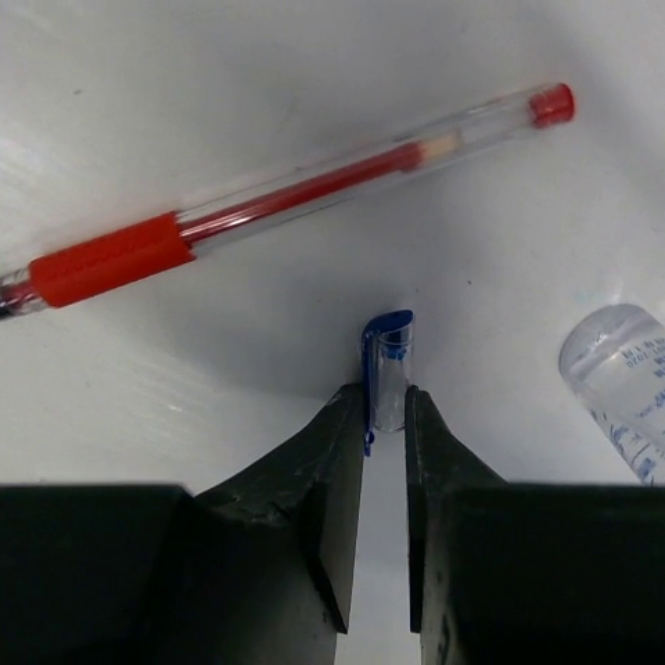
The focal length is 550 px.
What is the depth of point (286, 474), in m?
0.085
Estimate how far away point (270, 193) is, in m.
0.111
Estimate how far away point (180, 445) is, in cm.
14.4
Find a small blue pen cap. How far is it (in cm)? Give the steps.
Location: (387, 338)
Endpoints: (363, 383), (409, 383)
Size in pixels = 409 - 363 = 46 px
Actual size ≈ 1.2 cm
Distance from the camera = focal length × actual size / size in pixels = 550 × 1.2 / 46 = 14.3 cm
